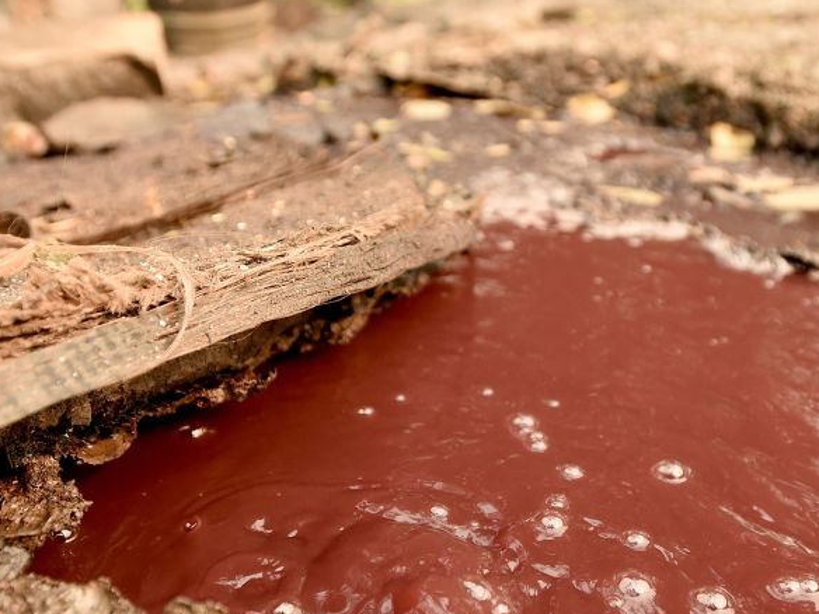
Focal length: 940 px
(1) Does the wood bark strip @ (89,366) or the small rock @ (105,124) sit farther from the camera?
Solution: small rock
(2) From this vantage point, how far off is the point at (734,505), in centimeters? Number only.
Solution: 33.0
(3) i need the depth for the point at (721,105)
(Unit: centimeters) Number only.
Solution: 66.9
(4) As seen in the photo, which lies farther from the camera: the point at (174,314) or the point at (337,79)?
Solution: point at (337,79)
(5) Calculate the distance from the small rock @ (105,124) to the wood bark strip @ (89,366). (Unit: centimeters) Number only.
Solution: 44.7
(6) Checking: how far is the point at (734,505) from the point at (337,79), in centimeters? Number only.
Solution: 60.4
